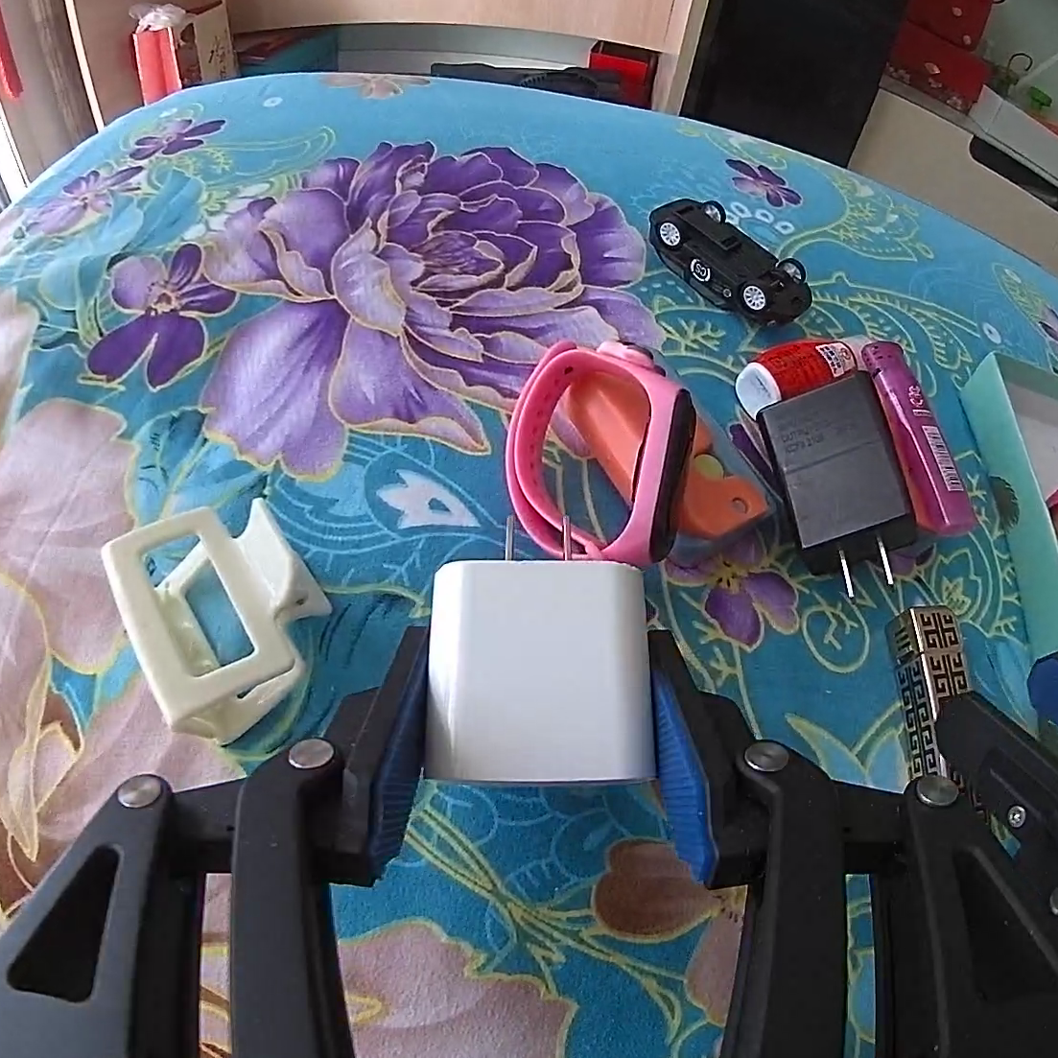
Query: A point one quarter of the way from the pink watch toward the black plug adapter lies on which side of the pink watch, right or left?
Result: right
Query: After turning this image a quarter turn counterclockwise, is the pink watch above or below the black plug adapter?
Result: below
Query: If a banner gradually covered the image from the bottom up, which of the black plug adapter or the black toy car would be hidden first?
Result: the black plug adapter
Query: Considering only the black toy car and the pink watch, is the pink watch in the foreground or the background?
Result: the foreground
Query: If this photo were flipped upside down, would the black toy car appear above the black plug adapter?
Result: no
